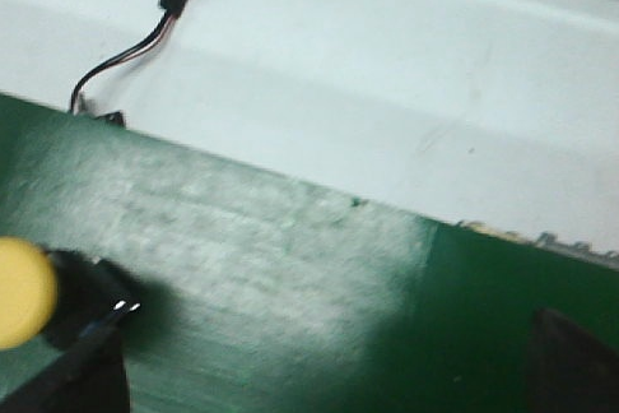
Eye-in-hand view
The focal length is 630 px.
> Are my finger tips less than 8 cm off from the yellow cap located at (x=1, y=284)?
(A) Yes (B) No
B
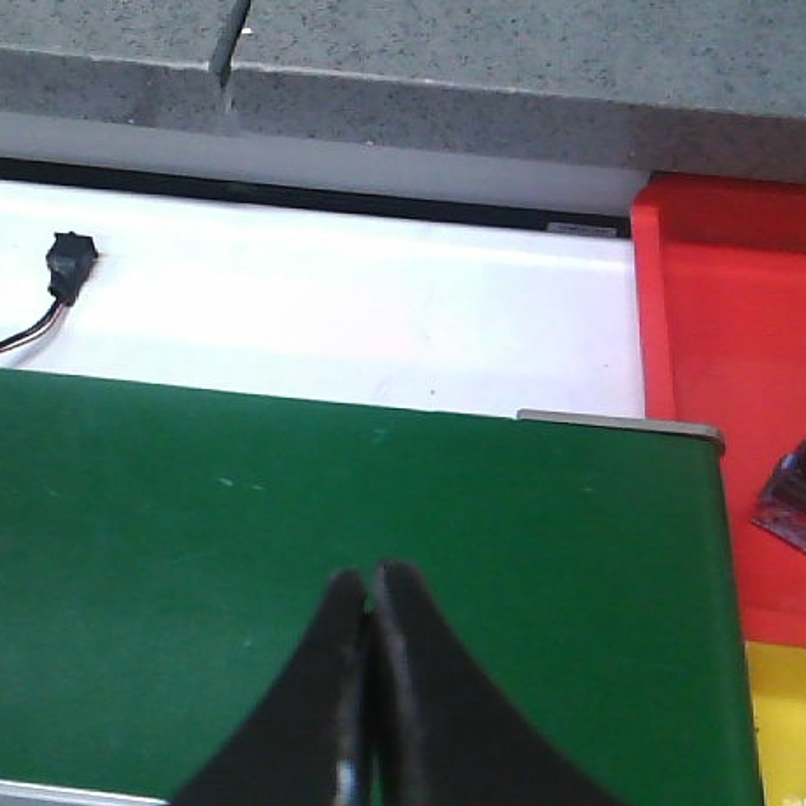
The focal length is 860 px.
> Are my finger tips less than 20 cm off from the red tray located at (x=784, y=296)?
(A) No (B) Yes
A
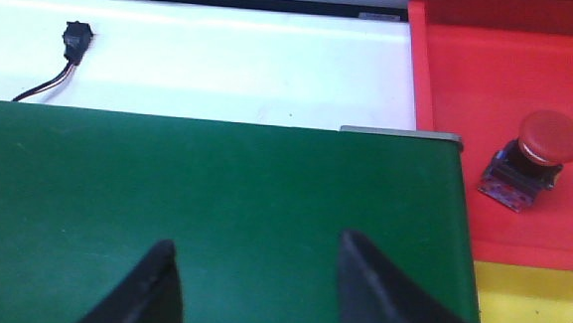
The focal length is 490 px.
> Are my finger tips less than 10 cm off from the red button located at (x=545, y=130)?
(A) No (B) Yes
A
